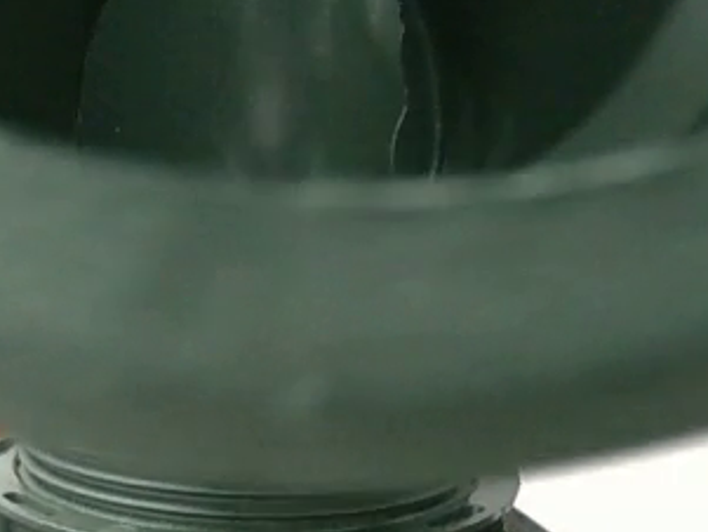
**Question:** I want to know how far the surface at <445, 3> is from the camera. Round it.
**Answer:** About 12 centimetres

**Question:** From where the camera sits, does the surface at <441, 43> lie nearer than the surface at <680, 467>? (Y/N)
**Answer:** Y

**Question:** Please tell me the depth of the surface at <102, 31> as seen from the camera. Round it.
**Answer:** About 12 centimetres

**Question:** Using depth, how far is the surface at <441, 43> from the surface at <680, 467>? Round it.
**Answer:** About 69 centimetres

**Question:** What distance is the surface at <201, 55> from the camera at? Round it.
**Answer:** About 11 centimetres

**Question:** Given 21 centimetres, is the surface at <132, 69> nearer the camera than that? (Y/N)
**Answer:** Y

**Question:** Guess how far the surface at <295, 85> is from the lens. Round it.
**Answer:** About 11 centimetres

